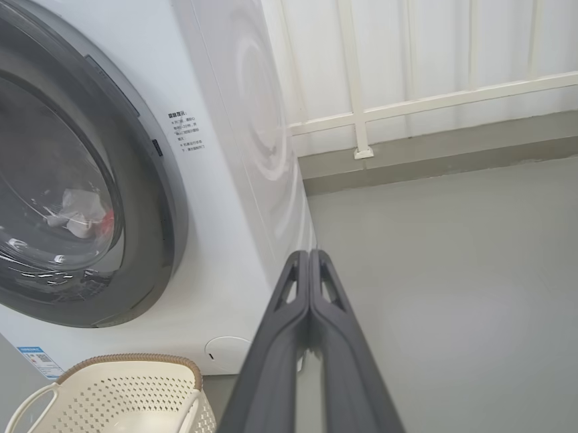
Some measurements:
- farther from viewpoint the spot at pixel (x=512, y=332) vs the spot at pixel (x=510, y=164): the spot at pixel (x=510, y=164)
- viewer distance to the spot at pixel (x=484, y=223): 89.4 cm
- camera-nearest of the spot at pixel (x=388, y=182) and the spot at pixel (x=145, y=360): the spot at pixel (x=145, y=360)
